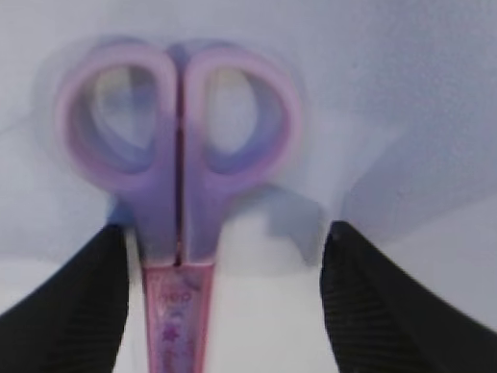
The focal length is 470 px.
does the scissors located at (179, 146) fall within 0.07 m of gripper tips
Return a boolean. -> True
